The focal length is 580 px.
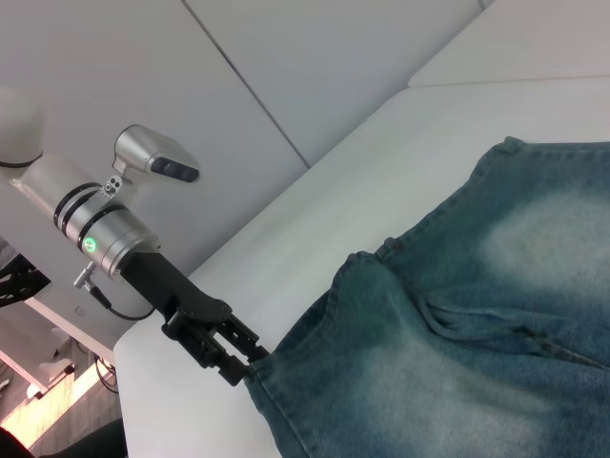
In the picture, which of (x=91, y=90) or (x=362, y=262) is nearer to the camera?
(x=362, y=262)

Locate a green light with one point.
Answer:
(90, 244)

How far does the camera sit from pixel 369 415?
0.413m

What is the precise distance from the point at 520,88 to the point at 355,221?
24.1 cm

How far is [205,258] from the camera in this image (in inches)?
34.80

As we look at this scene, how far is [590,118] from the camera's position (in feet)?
1.718

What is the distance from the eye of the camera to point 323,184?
815 millimetres

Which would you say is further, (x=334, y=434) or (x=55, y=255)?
(x=55, y=255)

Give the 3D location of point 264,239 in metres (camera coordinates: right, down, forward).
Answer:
(-0.065, 0.013, 0.795)

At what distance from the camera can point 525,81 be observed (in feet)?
2.183

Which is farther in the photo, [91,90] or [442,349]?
[91,90]

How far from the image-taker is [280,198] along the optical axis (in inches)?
34.71

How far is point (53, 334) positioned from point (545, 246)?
3.158m

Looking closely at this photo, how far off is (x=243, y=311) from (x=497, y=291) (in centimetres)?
32.5

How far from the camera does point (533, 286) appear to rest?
40.7cm

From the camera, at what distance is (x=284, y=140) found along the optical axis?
887 millimetres

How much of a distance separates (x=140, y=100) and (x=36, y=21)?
152 mm

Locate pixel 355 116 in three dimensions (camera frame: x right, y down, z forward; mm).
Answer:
(70, -181, 922)
